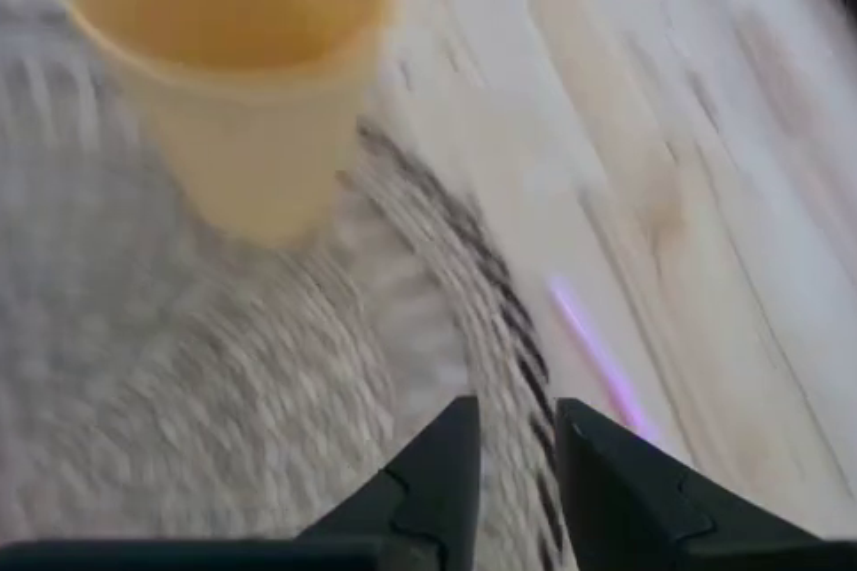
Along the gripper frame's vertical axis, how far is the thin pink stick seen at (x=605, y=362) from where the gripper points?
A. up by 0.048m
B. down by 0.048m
B
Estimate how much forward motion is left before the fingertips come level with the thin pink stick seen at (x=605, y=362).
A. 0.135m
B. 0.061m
A
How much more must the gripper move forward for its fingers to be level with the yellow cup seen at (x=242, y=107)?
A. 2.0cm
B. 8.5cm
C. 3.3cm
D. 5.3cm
D
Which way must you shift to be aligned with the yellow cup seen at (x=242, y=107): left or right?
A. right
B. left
B
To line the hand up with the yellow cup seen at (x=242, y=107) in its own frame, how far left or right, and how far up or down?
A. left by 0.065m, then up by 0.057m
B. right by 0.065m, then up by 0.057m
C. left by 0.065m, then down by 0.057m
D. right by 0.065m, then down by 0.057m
A
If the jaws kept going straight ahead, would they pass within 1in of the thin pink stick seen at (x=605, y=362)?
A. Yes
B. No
B
